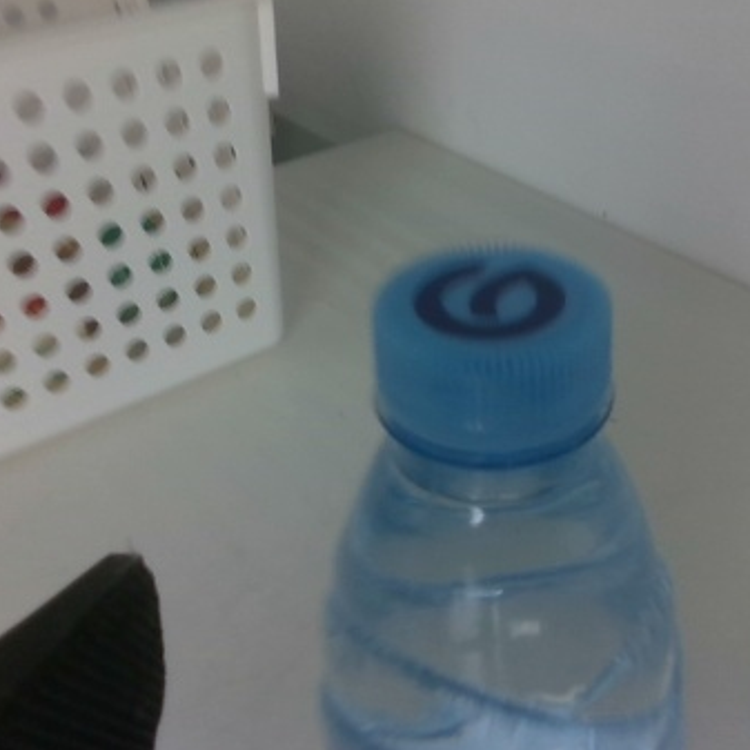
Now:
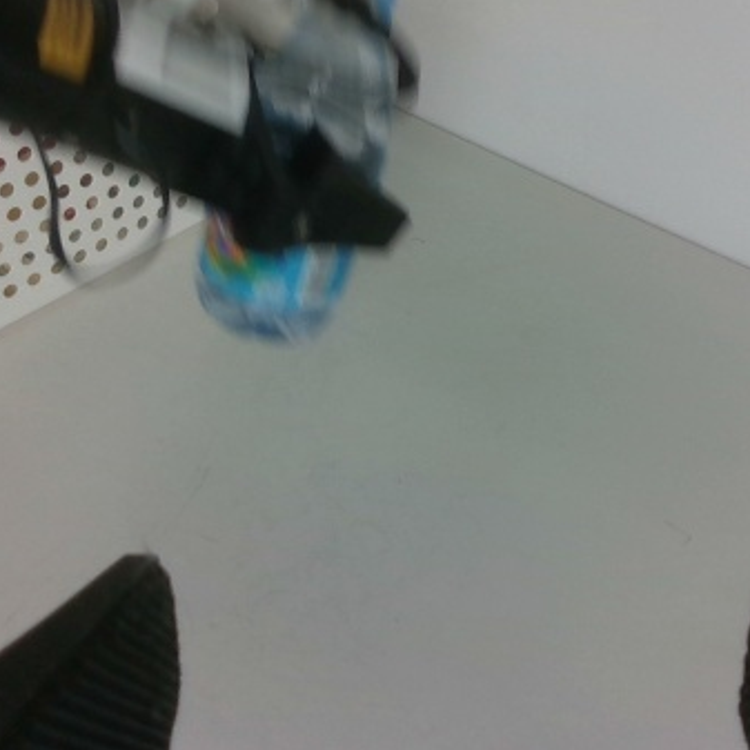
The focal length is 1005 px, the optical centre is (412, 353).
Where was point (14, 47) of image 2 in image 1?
moved
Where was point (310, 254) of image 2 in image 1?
moved
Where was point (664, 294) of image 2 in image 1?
out of view
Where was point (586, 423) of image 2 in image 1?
out of view
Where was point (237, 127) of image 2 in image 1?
moved
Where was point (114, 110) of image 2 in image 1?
moved
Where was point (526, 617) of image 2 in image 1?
out of view
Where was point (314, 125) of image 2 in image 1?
moved
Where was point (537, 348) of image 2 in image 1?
out of view
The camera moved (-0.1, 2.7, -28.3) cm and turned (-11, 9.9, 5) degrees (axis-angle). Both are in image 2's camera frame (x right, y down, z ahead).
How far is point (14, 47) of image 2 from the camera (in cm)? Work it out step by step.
Same point in image 1: it moved, so can't triangulate
Depth by eye ~ 31.1 cm
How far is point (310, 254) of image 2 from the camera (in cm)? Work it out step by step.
Same point in image 1: it moved, so can't triangulate
Depth by eye ~ 38.9 cm
